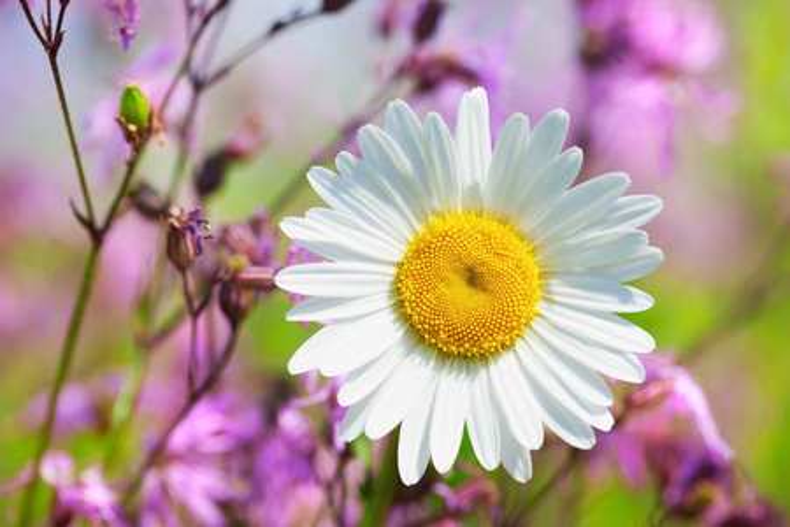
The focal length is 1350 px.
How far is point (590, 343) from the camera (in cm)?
17.3
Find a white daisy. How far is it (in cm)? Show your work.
Pixel: (473, 288)
Edge pixels: (360, 130), (592, 443)
Size in pixels = √((592 - 360)² + (443 - 130)²) = 390 px
Physical size ≈ 5.0 cm
Depth = focal length · physical size / size in pixels = 1350 · 5.0 / 390 = 17.3 cm
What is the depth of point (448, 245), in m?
0.18
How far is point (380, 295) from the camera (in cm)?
17.7
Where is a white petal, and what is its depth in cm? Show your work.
Pixel: (473, 146)
Edge pixels: (473, 209), (474, 88)
Size in pixels = √((474 - 473)² + (209 - 88)²) = 121 px
Physical size ≈ 1.5 cm
Depth = focal length · physical size / size in pixels = 1350 · 1.5 / 121 = 16.7 cm
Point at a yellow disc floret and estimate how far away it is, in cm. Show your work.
Pixel: (469, 285)
Edge pixels: (430, 220), (506, 348)
Size in pixels = √((506 - 430)² + (348 - 220)²) = 149 px
Physical size ≈ 2.0 cm
Depth = focal length · physical size / size in pixels = 1350 · 2.0 / 149 = 18.1 cm
